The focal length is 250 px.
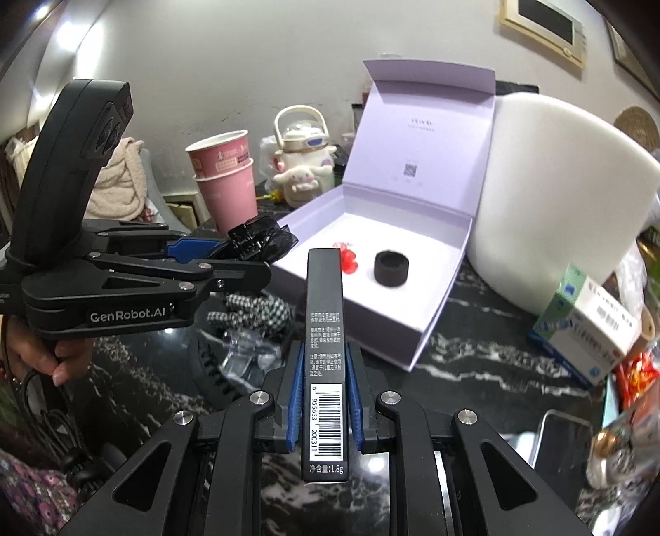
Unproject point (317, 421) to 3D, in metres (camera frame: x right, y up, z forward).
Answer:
(-0.003, -0.054, 0.088)

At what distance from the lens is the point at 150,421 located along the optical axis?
18.1 cm

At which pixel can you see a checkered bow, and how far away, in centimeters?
(251, 311), 26.0 centimeters

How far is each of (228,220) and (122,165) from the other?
0.801m

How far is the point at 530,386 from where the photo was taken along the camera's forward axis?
0.176m

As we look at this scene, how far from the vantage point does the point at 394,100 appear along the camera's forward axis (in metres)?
0.343

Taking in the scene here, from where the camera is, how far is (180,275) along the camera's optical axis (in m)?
0.106

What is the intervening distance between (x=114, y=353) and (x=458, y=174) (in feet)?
1.763

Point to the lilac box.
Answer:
[433, 304]

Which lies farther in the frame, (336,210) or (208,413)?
(336,210)

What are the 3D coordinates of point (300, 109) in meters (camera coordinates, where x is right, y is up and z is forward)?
(-0.045, 0.311, 0.382)

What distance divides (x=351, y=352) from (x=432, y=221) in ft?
0.999

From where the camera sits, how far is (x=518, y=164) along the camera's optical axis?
0.668 feet

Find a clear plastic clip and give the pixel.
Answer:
[248,354]

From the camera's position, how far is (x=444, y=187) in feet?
1.047

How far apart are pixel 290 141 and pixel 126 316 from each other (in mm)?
389

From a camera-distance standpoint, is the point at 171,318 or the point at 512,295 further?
the point at 512,295

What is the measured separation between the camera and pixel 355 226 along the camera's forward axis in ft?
1.322

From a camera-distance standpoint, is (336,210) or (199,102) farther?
(199,102)

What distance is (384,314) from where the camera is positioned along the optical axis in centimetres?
19.6

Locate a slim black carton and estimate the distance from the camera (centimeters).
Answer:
(325, 289), 12.5 centimeters
